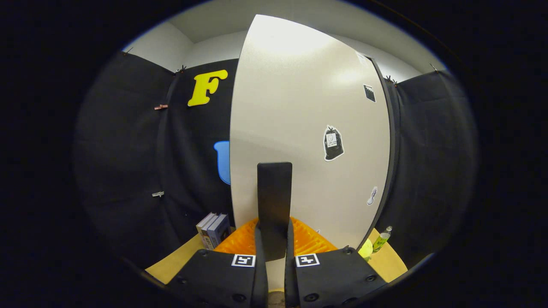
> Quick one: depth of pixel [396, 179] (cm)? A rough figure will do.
81
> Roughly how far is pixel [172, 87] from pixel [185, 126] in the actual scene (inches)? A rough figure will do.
16
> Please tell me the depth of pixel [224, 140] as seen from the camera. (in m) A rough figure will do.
0.73
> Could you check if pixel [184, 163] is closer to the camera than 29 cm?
Nope.
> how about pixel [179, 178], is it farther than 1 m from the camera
Nope.
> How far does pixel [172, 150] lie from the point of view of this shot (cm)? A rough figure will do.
70
